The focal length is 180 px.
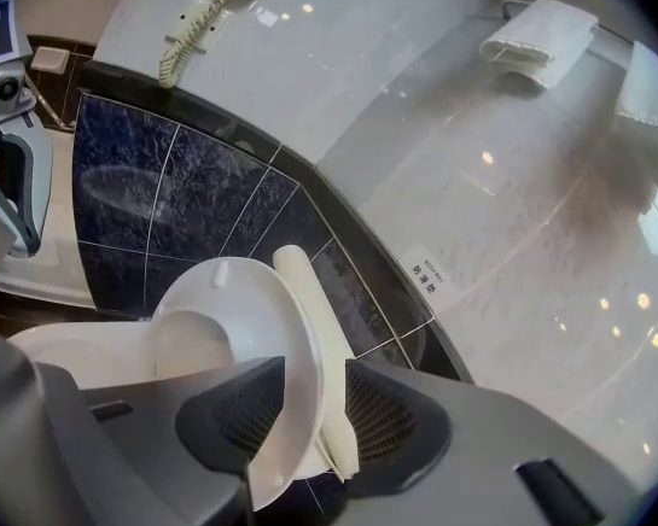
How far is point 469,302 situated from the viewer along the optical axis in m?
0.212

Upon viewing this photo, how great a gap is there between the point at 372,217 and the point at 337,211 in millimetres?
88

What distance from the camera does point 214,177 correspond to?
0.374m

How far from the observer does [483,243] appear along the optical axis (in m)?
0.210

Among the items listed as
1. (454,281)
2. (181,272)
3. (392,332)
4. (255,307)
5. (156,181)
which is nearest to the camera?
(255,307)

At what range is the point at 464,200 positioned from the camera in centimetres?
23.3

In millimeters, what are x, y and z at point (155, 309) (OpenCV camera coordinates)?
(-763, 200, 591)

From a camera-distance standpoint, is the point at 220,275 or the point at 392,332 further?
the point at 392,332

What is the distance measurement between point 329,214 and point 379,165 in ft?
0.486

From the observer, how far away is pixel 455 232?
0.778ft

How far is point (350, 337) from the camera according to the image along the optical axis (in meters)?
0.318

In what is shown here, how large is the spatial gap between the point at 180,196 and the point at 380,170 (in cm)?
47.0

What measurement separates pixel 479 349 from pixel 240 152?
572 mm

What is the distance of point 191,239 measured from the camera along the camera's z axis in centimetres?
46.6

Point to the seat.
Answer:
(229, 352)

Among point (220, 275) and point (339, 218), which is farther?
point (339, 218)

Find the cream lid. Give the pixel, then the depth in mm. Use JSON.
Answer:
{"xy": [272, 325], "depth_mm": 145}

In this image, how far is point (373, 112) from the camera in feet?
1.206

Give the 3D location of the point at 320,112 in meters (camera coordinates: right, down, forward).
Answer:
(-0.015, -0.357, 0.365)
